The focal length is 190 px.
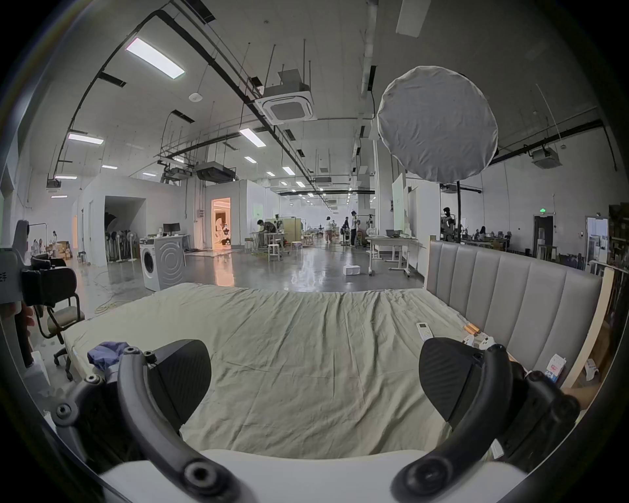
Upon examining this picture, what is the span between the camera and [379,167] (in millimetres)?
5732

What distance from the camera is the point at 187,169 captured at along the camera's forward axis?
629.6 centimetres

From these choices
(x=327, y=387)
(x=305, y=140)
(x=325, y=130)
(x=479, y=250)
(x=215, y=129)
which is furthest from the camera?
(x=305, y=140)

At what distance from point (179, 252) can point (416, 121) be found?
11.067 ft

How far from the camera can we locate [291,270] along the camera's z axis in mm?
4072

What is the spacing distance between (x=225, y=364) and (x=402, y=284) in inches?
115.25

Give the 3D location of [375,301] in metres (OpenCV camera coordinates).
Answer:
(0.352, 0.292, 1.021)

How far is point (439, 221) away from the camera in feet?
7.651

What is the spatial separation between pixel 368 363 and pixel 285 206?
8.081 m

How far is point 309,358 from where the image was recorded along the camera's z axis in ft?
1.838

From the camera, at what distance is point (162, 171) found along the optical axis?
5.608m

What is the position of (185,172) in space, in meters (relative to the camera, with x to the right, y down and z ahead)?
(-5.480, -3.369, 6.210)

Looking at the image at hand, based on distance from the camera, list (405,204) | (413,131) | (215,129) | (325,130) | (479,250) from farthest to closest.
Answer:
(325,130) → (215,129) → (405,204) → (413,131) → (479,250)

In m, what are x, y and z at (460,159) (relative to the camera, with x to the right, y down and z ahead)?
(0.959, -0.606, 0.871)

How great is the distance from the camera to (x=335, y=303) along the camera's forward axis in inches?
40.56

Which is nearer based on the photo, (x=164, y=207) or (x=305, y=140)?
(x=164, y=207)

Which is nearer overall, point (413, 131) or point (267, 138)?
point (413, 131)

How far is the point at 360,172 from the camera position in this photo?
7.434 m

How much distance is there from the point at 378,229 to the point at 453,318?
552.5 centimetres

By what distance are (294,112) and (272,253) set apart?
12.683 feet

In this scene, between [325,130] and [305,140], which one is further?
[305,140]

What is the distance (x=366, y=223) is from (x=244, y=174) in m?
5.881

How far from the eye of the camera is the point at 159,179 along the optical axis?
18.541 ft
